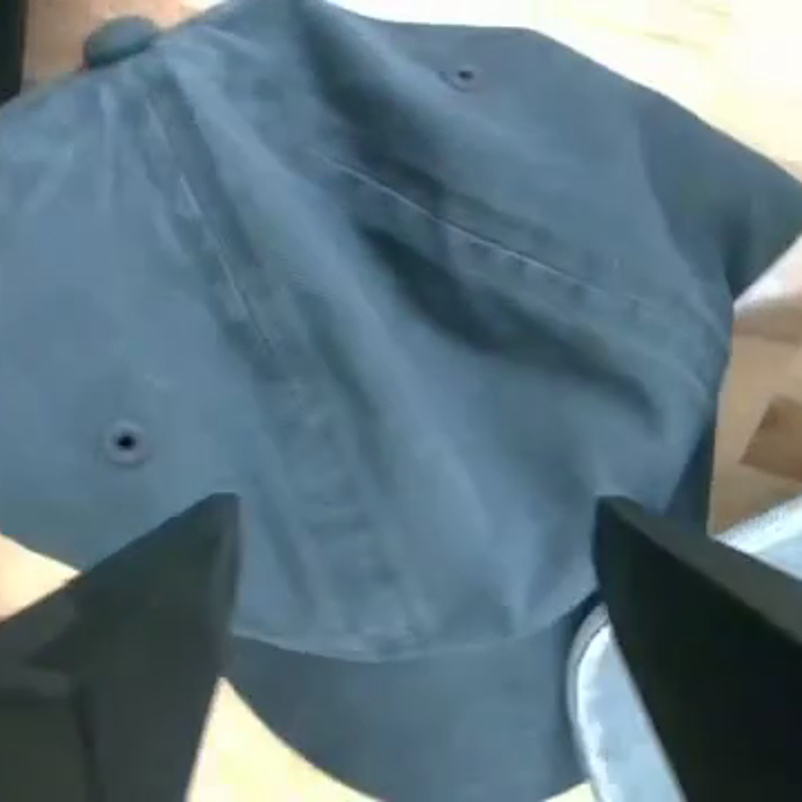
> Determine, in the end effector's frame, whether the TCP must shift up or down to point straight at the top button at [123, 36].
up
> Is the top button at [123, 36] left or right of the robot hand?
left
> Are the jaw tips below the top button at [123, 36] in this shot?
Yep
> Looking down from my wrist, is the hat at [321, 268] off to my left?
Yep
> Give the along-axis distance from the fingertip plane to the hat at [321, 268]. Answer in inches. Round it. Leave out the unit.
2
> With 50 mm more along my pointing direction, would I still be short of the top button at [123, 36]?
Yep
